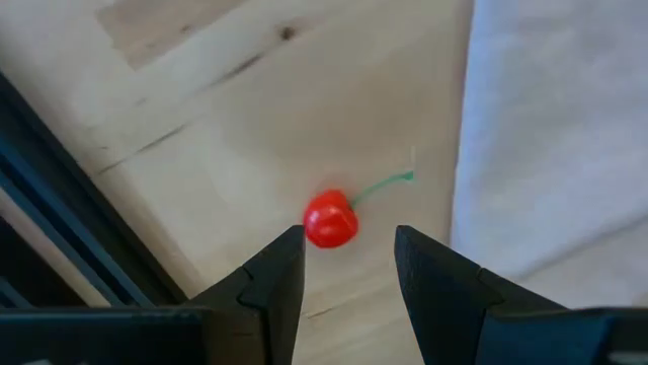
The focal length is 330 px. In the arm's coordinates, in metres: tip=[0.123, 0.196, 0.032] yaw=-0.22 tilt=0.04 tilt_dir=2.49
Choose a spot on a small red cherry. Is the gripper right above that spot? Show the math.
Small red cherry: at (329, 216)
Spot straight below the gripper: (352, 192)
Offset right in the image ~ -0.011 m
Offset up in the image ~ -0.006 m
Image right, in the arm's axes = (cos(yaw), sin(yaw)) = (cos(-0.22), sin(-0.22)) = (0.976, -0.218)
Image up, in the arm's axes = (-sin(yaw), cos(yaw)) = (0.218, 0.976)
Move = offset right * image right + offset up * image up = -0.011 * (0.976, -0.218) + (-0.006) * (0.218, 0.976) = (-0.012, -0.003) m
Target = tip + move = (0.123, 0.196) + (-0.012, -0.003) = (0.111, 0.193) m
Distance to move = sqrt((-0.012)**2 + (-0.003)**2) = 0.012 m
Lined up (within 0.02 m)? 0.012 < 0.02, so yes
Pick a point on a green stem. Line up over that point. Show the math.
Green stem: at (406, 176)
Spot straight below the gripper: (352, 192)
Offset right in the image ~ 0.025 m
Offset up in the image ~ 0.008 m
Image right, in the arm's axes = (cos(yaw), sin(yaw)) = (cos(-0.22), sin(-0.22)) = (0.976, -0.218)
Image up, in the arm's axes = (-sin(yaw), cos(yaw)) = (0.218, 0.976)
Move = offset right * image right + offset up * image up = 0.025 * (0.976, -0.218) + 0.008 * (0.218, 0.976) = (0.026, 0.002) m
Target = tip + move = (0.123, 0.196) + (0.026, 0.002) = (0.149, 0.198) m
Distance to move = sqrt(0.026**2 + 0.002**2) = 0.026 m
Lined up before the move (within 0.02 m)? 0.026 >= 0.02, so no
